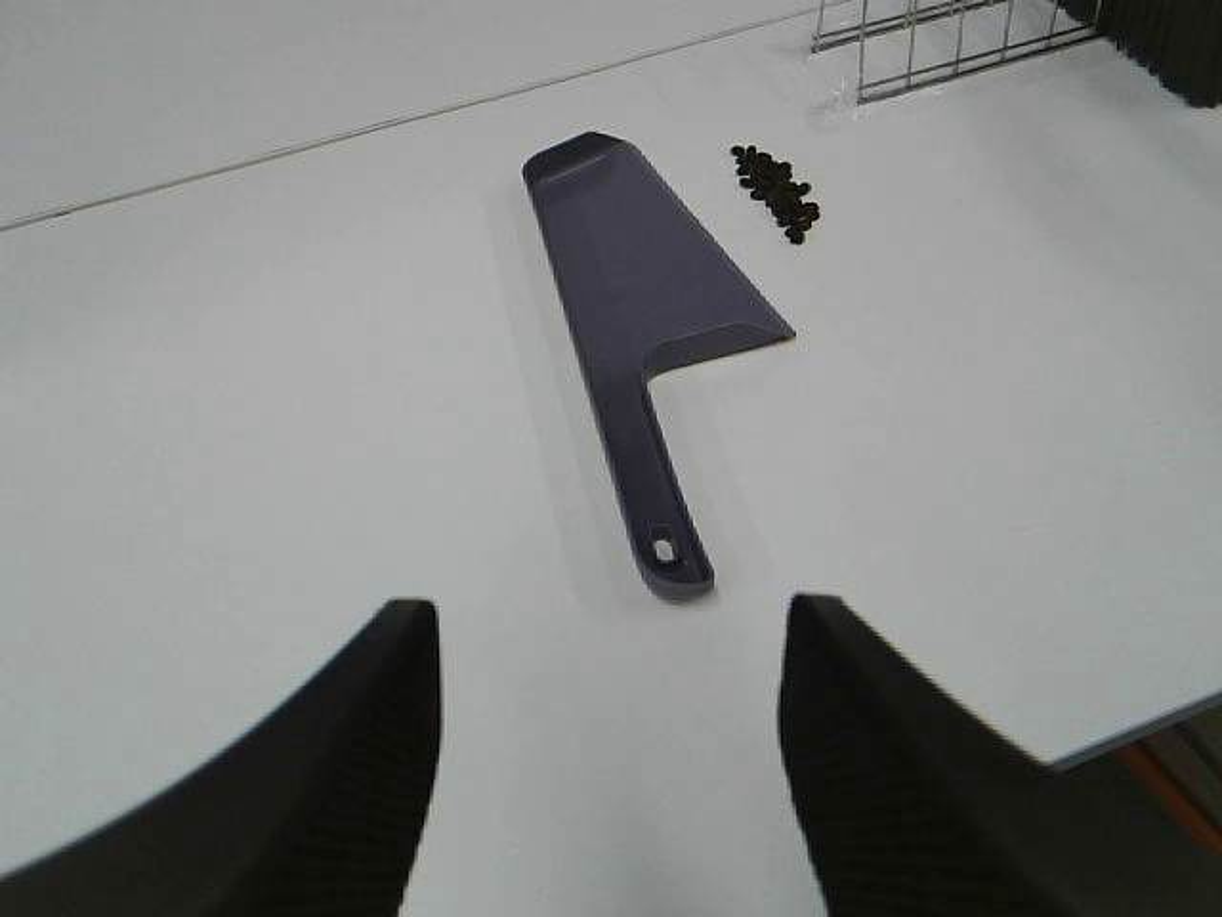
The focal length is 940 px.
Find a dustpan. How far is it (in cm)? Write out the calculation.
Location: (642, 316)
Edge pixels: (584, 382), (786, 323)
Size in the image = sqrt((786 - 584)^2 + (382 - 323)^2) = 210 px
Physical size ≈ 11.5 cm
Depth = focal length * physical size / size in the image = 940 * 11.5 / 210 = 51.5 cm
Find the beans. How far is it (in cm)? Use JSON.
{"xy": [779, 190], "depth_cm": 59.1}
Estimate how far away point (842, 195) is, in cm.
58.5
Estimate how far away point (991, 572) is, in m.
0.406
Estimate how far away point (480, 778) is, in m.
0.372
